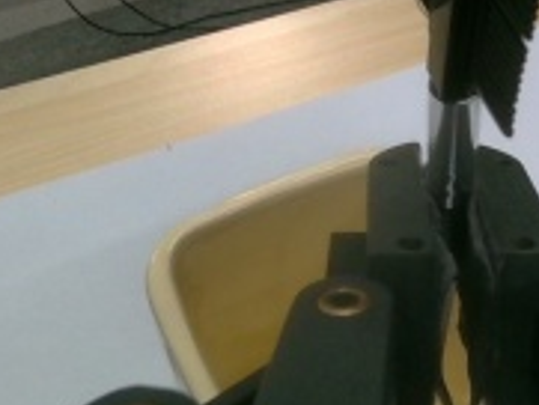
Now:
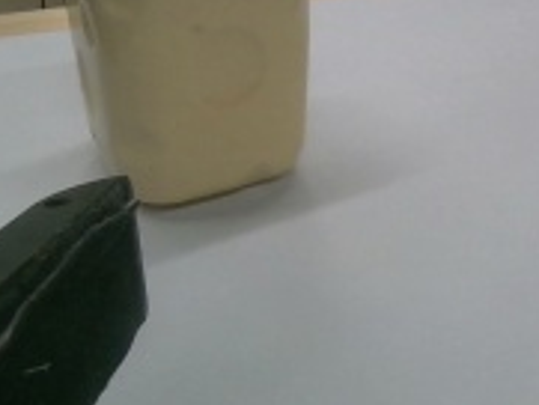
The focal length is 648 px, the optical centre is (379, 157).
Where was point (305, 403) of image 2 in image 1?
out of view
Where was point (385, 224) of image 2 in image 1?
out of view
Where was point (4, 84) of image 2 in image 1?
[58, 298]
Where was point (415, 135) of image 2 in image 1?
out of view
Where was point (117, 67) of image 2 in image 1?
out of view
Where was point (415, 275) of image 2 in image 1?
out of view
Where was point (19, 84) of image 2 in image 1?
[77, 297]
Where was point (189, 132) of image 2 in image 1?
out of view
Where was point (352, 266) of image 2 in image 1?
out of view
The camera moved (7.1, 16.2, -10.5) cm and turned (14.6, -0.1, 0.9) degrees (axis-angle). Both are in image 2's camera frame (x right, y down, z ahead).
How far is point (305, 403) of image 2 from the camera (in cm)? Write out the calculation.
In image 1: out of view, so can't triangulate
Estimated depth ≈ 19.6 cm
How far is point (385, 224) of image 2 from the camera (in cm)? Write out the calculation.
In image 1: out of view, so can't triangulate
Estimated depth ≈ 27.1 cm
